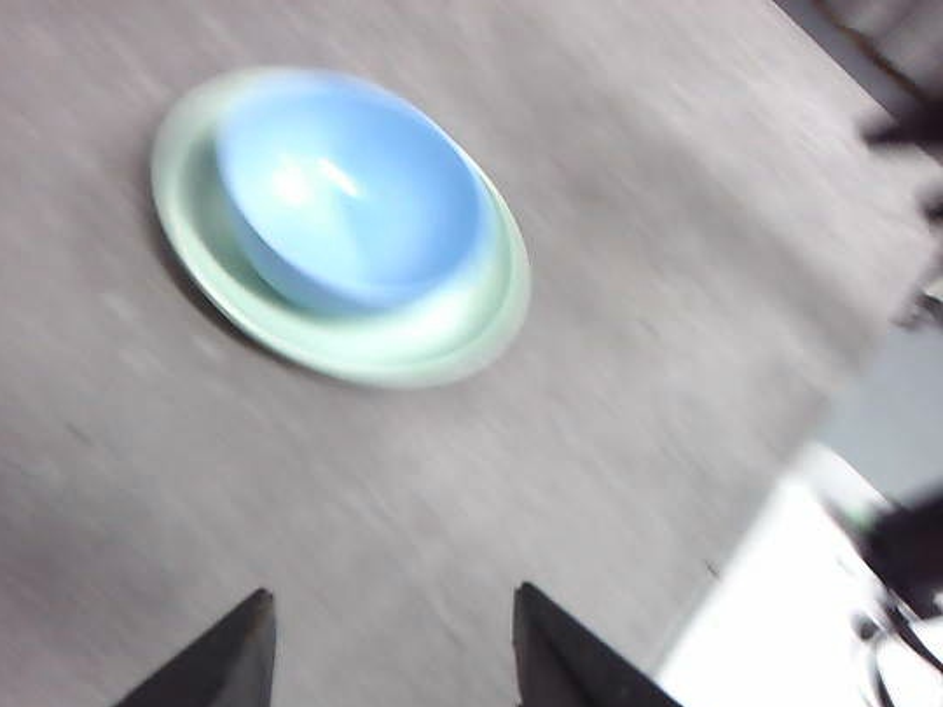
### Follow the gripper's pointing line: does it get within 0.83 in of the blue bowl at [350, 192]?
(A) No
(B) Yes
(A) No

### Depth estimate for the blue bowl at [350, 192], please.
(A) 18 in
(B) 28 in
(A) 18 in

